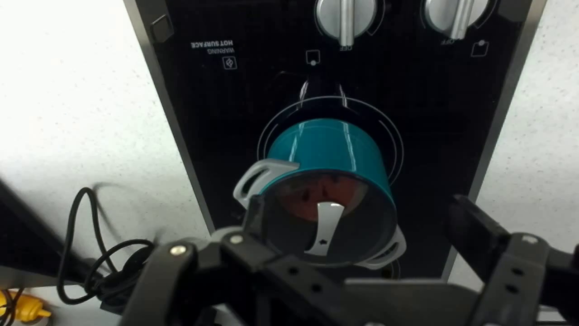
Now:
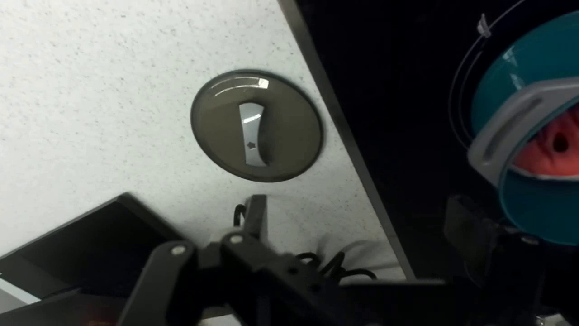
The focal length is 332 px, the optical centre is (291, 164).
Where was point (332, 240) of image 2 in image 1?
[168, 232]
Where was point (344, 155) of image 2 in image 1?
[182, 167]
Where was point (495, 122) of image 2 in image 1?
[246, 176]
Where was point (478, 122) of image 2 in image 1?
hidden
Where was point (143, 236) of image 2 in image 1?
out of view
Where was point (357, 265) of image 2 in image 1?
hidden
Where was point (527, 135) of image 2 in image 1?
[264, 188]
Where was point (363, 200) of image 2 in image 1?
[195, 205]
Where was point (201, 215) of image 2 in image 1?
[47, 188]
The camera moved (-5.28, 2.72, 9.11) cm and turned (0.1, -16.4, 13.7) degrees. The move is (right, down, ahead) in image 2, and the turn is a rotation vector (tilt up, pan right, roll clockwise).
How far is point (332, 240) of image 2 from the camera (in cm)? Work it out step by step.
Match in image 1: (168, 232)
Lens distortion: small
Without the rotation = (168, 232) rotated by (-0.1, 16.4, -13.7) degrees = (286, 244)
Shift in x = 286 - 332 = -46 px
Pixels from centre = 286 - 291 = -5 px
Depth = (focal length * move right - pixels from centre * move ahead) / shift = (332 * (-5.28) - (-5) * 9.11) / (-46) = (-1752.96 - (-45.55)) / (-46) = -1707.41 / (-46) = 37.1 cm
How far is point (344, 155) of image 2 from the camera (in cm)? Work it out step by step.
Match in image 1: (182, 167)
Lens distortion: small
Without the rotation = (182, 167) rotated by (-0.1, 16.4, -13.7) degrees = (283, 181)
Shift in x = 283 - 344 = -61 px
Pixels from centre = 283 - 291 = -8 px
Depth = (focal length * move right - pixels from centre * move ahead) / shift = (332 * (-5.28) - (-8) * 9.11) / (-61) = (-1752.96 - (-72.88)) / (-61) = -1680.08 / (-61) = 27.5 cm
